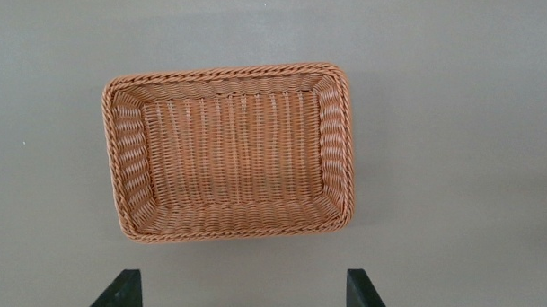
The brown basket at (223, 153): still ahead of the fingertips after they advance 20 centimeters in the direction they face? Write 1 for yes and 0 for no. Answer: 1
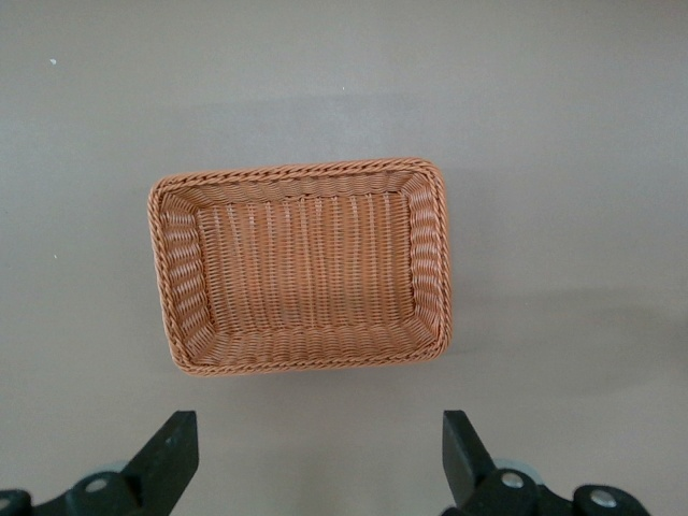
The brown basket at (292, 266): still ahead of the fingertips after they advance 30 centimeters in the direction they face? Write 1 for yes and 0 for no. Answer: 1
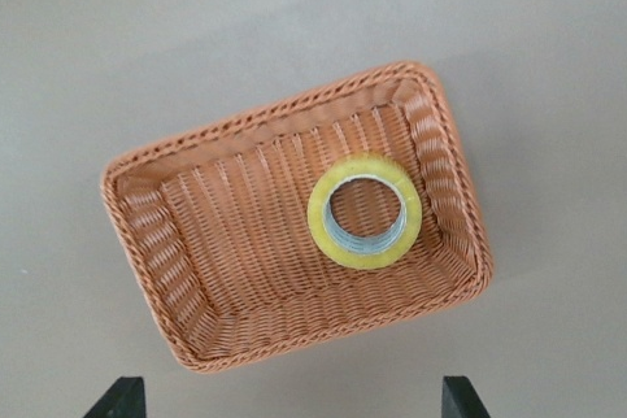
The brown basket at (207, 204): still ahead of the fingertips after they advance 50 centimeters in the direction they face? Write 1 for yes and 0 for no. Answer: 0
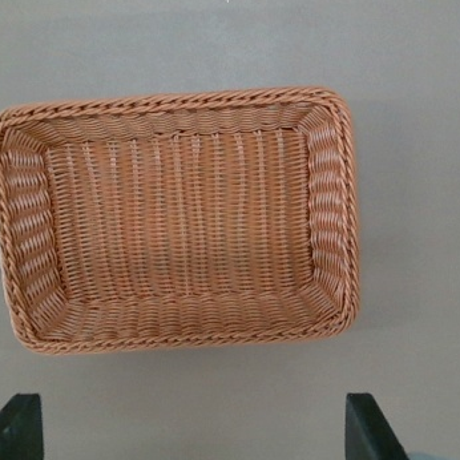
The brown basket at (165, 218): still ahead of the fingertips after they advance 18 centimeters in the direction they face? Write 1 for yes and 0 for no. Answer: 1
